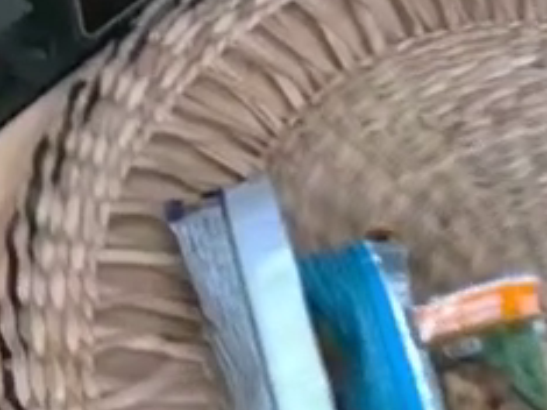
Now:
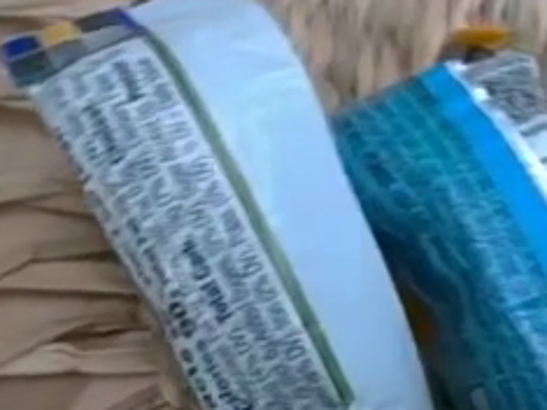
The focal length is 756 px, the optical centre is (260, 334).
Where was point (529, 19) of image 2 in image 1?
[419, 228]
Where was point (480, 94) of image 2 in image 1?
[377, 259]
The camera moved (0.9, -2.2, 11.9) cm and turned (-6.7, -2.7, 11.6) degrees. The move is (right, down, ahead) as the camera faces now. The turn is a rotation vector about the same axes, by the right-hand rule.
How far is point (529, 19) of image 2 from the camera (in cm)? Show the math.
Same point in image 1: (419, 228)
Lens distortion: small
Without the rotation = (419, 228) rotated by (6.7, 2.7, -11.6) degrees = (426, 100)
Shift in x = 426 - 529 = -103 px
Pixels from centre = 426 - 260 = 166 px
Depth = (focal length * move right - pixels from centre * move ahead) / shift = (756 * 0.9 - 166 * 11.9) / (-103) = (680.4 - 1975.4) / (-103) = -1295 / (-103) = 12.6 cm
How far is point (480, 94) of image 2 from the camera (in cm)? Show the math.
Same point in image 1: (377, 259)
Lens distortion: small
Without the rotation = (377, 259) rotated by (6.7, 2.7, -11.6) degrees = (389, 141)
Shift in x = 389 - 480 = -91 px
Pixels from centre = 389 - 260 = 129 px
Depth = (focal length * move right - pixels from centre * move ahead) / shift = (756 * 0.9 - 129 * 11.9) / (-91) = (680.4 - 1535.1) / (-91) = -854.7 / (-91) = 9.4 cm
